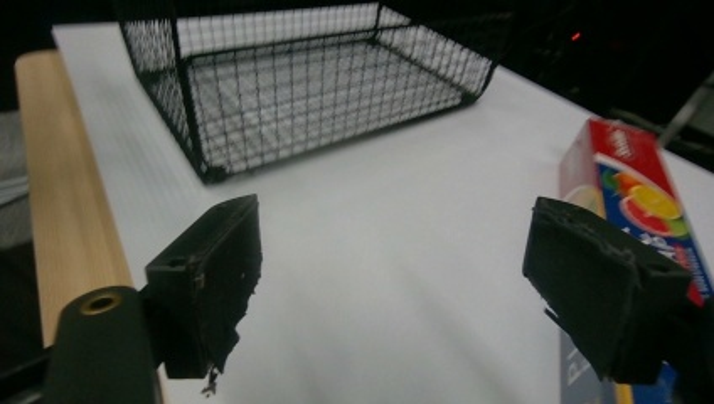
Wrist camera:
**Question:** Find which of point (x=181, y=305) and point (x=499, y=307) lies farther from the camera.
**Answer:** point (x=499, y=307)

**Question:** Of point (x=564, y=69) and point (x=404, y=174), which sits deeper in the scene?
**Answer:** point (x=564, y=69)

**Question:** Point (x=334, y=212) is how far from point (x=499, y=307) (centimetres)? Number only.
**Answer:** 12.8

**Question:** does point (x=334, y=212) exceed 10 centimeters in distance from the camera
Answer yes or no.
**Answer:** yes

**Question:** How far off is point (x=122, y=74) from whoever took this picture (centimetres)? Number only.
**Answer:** 38.0

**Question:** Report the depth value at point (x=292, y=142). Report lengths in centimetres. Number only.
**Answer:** 32.7

